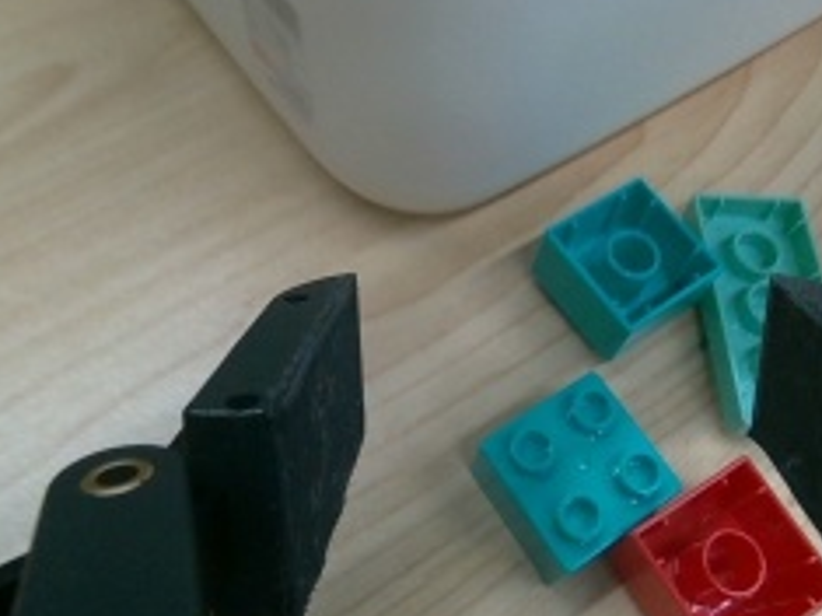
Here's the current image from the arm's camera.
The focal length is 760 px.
1. How distant is the small teal brick seen at <620, 267> from the red brick seen at <725, 561>? I need it in cm.
7.2 centimetres.
2. How distant is the teal four-stud brick seen at <575, 477> from the green plate seen at <750, 292>? I need it in cm.
7.1 centimetres.
3. Width across the teal four-stud brick seen at <575, 477>, please. I need it in cm.
3.5 centimetres.
4. Which one is closer to the lens, the green plate seen at <750, 292> or the teal four-stud brick seen at <575, 477>, in this image?
The teal four-stud brick.
5. How far does the camera sit from the small teal brick seen at <620, 267>? I need it in cm.
18.9 centimetres.
6. So how far away from us is the red brick seen at <725, 561> in this picture? I need it in cm.
15.5 centimetres.
